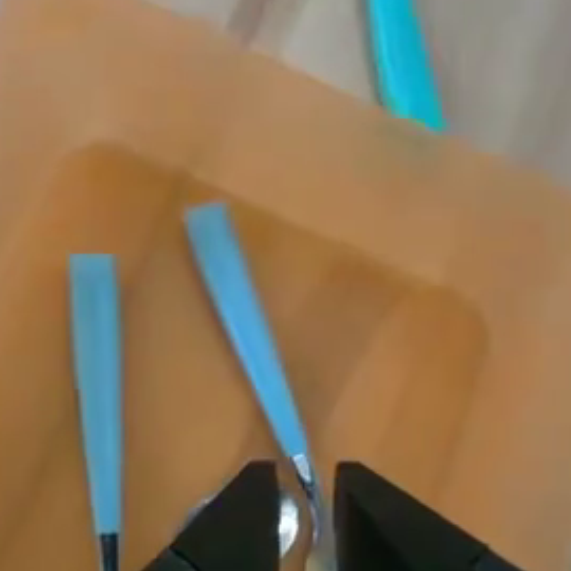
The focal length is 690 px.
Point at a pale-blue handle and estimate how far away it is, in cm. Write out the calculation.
Pixel: (218, 254)
Endpoints: (200, 207), (293, 455)
Apparent size = √((293 − 200)² + (455 − 207)²) = 265 px
Actual size ≈ 8.8 cm
Depth = focal length × actual size ÷ apparent size = 690 × 8.8 ÷ 265 = 22.9 cm
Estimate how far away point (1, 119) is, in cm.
23.7
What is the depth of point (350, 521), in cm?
9.4
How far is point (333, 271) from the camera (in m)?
0.245
